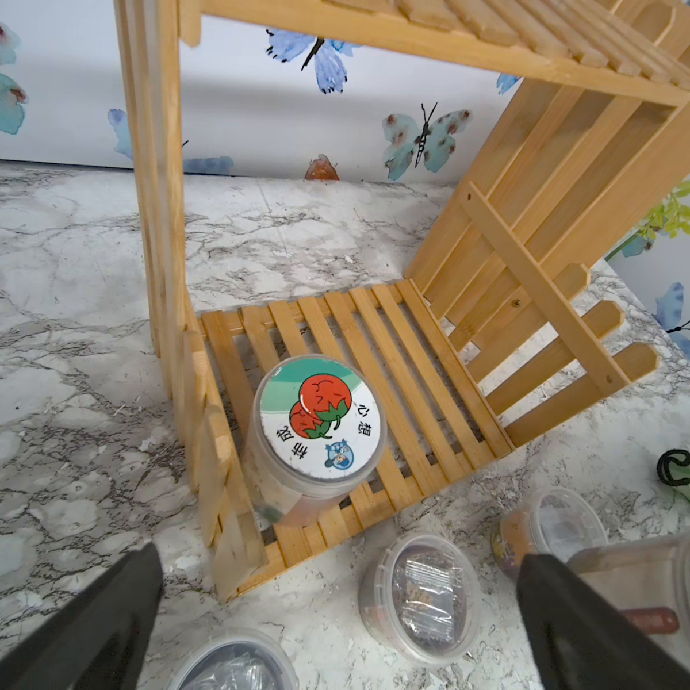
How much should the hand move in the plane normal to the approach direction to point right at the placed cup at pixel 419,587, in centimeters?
The sideways and vertical offset from the gripper's axis to the placed cup at pixel 419,587 is 5cm right and 15cm down.
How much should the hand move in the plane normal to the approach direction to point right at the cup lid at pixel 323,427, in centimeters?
To line the gripper up with the cup lid at pixel 323,427 in its own frame, it should move 1cm left and 5cm down.
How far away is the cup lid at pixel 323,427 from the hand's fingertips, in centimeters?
About 13cm straight-line.
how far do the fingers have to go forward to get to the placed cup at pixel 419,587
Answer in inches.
4in ahead.
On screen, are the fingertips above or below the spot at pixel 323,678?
In the photo, the fingertips are above the spot at pixel 323,678.
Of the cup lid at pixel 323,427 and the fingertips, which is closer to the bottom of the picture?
The fingertips are closer to the bottom edge than the cup lid at pixel 323,427.
